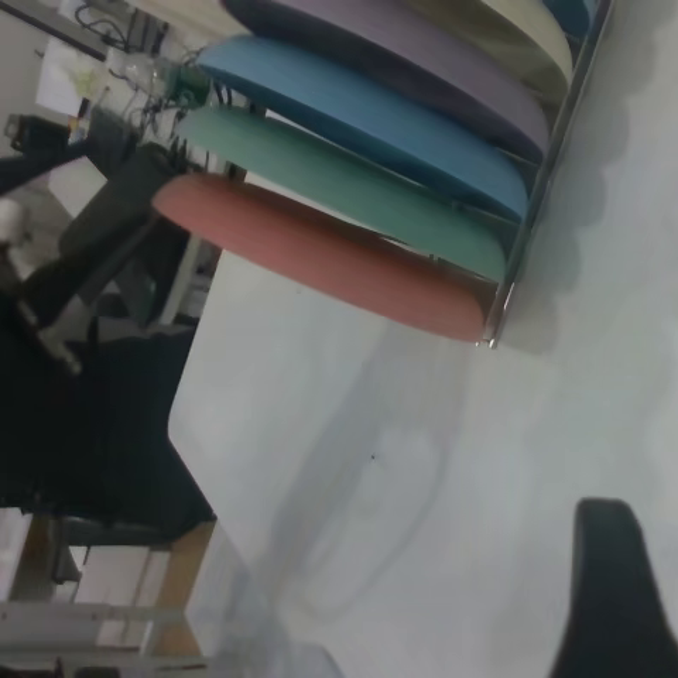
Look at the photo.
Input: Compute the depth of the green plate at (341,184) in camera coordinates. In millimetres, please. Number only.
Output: 404
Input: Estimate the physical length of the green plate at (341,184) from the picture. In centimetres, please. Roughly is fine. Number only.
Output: 18
